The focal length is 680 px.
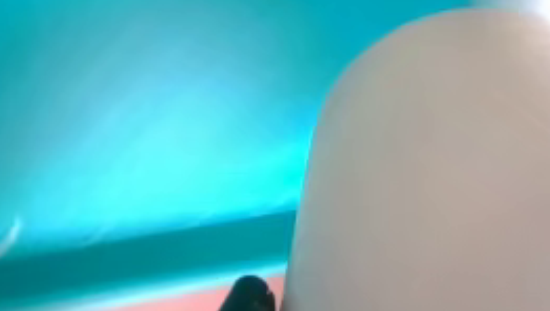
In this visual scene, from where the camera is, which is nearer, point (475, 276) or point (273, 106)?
point (475, 276)

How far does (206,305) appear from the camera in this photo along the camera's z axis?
249 millimetres

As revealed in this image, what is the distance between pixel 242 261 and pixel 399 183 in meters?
0.15

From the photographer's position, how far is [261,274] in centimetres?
22.6

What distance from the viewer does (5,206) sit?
0.20 metres

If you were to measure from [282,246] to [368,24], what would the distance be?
80mm

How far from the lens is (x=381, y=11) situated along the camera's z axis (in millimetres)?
190

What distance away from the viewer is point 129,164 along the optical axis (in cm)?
20.0

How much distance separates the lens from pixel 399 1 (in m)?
0.19

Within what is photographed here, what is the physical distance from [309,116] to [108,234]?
0.233 feet

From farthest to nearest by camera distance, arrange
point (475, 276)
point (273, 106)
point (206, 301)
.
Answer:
point (206, 301)
point (273, 106)
point (475, 276)

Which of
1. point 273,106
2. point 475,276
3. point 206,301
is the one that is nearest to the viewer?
point 475,276

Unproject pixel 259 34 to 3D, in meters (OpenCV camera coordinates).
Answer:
(-0.004, -0.033, 0.185)

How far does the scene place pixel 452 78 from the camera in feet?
0.31

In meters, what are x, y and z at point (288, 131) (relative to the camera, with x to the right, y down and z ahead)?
(0.004, -0.008, 0.207)

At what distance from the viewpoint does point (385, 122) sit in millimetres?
92

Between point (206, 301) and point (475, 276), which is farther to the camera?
point (206, 301)

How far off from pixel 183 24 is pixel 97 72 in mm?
26

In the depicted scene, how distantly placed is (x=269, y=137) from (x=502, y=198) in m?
0.14

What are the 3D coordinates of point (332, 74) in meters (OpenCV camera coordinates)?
(0.017, -0.024, 0.199)

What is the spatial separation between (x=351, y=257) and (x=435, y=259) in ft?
0.03

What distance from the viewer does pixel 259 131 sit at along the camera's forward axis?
205 millimetres
